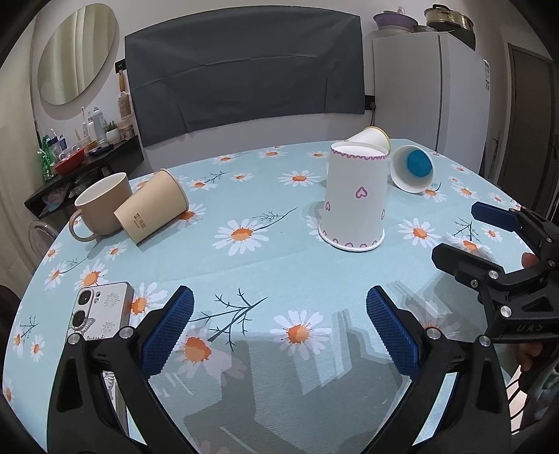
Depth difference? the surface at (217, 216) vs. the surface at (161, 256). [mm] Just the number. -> 56
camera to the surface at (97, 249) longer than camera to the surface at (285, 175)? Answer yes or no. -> no
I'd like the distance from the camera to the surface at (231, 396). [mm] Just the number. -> 102
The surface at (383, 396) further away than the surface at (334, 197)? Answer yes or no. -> no
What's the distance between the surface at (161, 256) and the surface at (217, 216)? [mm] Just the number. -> 89
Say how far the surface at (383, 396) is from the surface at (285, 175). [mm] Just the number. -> 332
